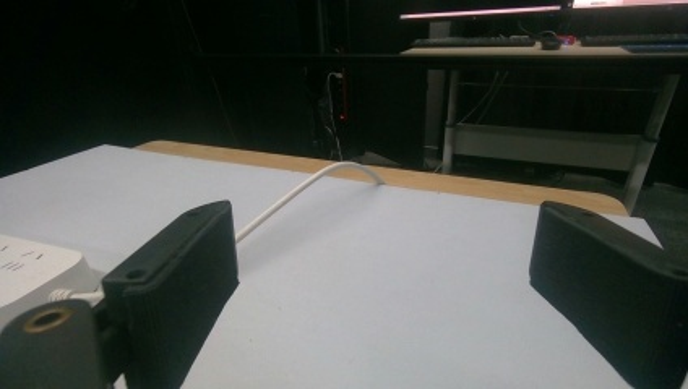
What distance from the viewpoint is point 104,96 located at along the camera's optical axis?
1.21 metres

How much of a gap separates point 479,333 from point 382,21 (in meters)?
2.00

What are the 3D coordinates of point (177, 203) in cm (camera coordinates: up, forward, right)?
(-0.9, 41.7, -19.6)

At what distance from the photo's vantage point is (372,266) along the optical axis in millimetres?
297

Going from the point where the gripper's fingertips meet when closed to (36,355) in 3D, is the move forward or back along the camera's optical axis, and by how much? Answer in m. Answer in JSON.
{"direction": "back", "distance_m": 0.065}

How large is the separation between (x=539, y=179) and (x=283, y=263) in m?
2.00

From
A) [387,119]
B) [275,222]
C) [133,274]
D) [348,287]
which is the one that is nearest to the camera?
[133,274]

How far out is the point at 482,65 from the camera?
1020mm

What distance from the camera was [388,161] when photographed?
2258mm

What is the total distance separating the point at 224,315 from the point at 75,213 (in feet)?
0.91

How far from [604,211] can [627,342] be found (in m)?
0.41

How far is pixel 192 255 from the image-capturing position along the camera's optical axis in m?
0.07

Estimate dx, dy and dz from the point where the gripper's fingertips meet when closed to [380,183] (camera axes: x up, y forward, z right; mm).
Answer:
(23, 328, 38)

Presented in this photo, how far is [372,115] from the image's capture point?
2213mm

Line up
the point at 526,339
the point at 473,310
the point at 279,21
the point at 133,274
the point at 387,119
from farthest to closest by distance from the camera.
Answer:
the point at 387,119, the point at 279,21, the point at 473,310, the point at 526,339, the point at 133,274

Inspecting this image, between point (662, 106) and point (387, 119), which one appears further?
point (387, 119)

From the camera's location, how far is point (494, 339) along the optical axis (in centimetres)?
22.7

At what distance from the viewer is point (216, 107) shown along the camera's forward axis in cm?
158.3

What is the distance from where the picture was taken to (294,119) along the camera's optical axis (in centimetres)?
165.8

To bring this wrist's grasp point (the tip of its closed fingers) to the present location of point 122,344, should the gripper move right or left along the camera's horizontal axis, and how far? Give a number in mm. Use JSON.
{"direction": "left", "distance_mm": 45}

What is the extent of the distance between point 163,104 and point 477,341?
150.3 cm

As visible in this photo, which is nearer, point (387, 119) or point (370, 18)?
point (370, 18)

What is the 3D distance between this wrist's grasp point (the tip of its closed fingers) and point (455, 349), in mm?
155

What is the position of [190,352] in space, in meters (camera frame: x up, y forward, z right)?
(-0.032, 0.070, -0.030)

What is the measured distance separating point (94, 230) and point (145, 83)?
1.17 m

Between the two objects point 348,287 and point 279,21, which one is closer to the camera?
point 348,287

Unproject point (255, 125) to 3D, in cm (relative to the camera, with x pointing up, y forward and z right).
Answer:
(33.2, 166.6, -41.2)
